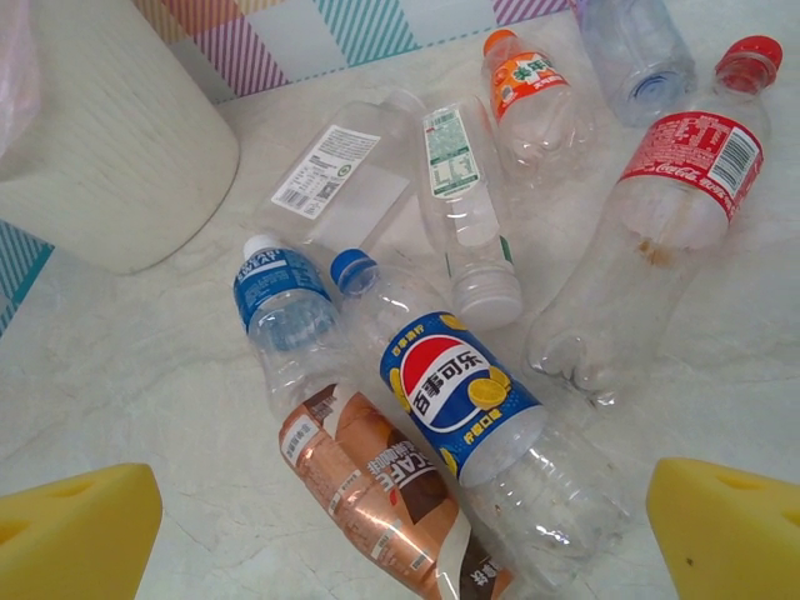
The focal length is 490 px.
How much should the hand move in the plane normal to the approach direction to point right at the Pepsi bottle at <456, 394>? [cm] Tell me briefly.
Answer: Move the gripper 2.8 centimetres right and 7.4 centimetres down.
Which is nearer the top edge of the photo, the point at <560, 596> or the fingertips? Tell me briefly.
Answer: The fingertips are nearer the top of the photo than the point at <560, 596>.
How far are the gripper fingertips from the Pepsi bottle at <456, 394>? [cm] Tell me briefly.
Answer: About 15.0 centimetres.
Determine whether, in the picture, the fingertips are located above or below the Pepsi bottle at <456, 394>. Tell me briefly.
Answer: In the picture, the fingertips are below the Pepsi bottle at <456, 394>.
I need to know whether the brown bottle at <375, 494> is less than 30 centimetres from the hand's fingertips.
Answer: Yes
